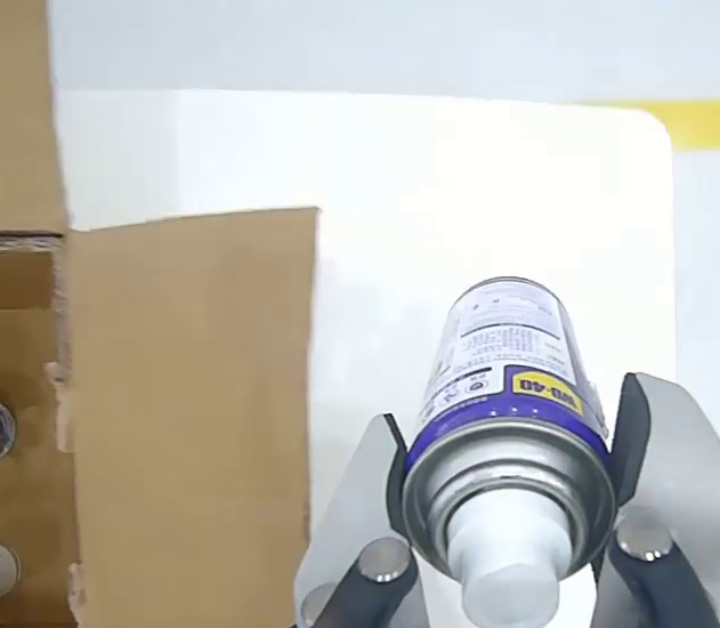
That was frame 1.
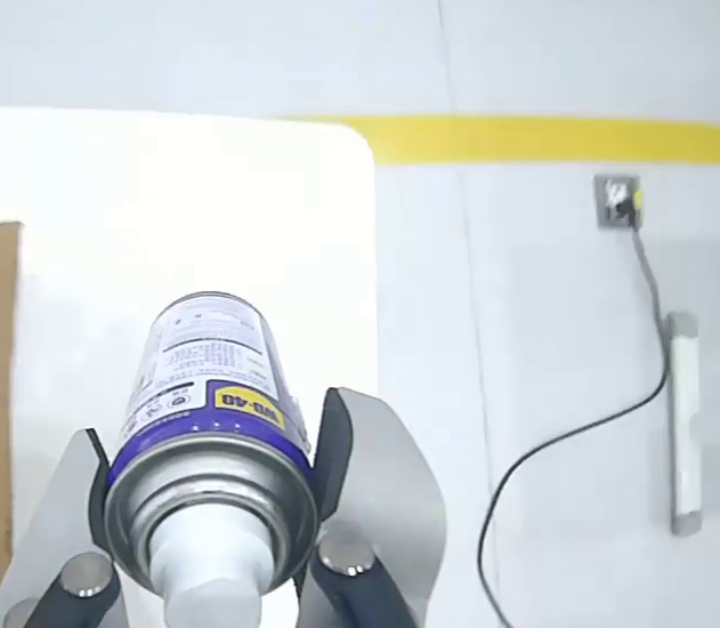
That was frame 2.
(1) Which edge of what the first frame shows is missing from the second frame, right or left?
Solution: left
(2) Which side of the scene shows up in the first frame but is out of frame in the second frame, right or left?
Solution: left
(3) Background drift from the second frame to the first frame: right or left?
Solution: right
